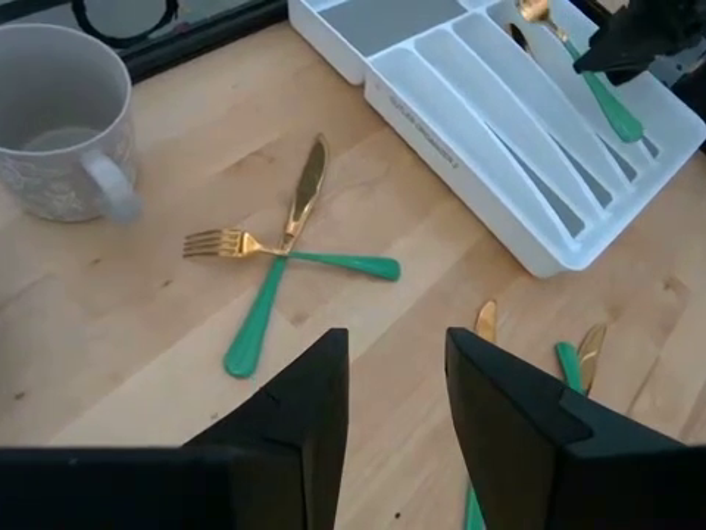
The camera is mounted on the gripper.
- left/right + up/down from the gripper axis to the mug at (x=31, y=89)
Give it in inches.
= left 9.1 / up 2.4
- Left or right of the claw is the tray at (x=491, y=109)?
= right
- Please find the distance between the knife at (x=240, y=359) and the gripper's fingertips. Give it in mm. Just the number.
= 244
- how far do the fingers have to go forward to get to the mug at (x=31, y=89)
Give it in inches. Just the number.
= 9.9
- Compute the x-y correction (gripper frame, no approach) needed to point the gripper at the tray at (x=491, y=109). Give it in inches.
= right 5.2 / up 1.7
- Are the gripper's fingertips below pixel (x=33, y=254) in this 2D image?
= yes
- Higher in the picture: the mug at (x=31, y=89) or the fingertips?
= the mug at (x=31, y=89)
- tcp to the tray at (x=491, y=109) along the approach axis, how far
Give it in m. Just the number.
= 0.419
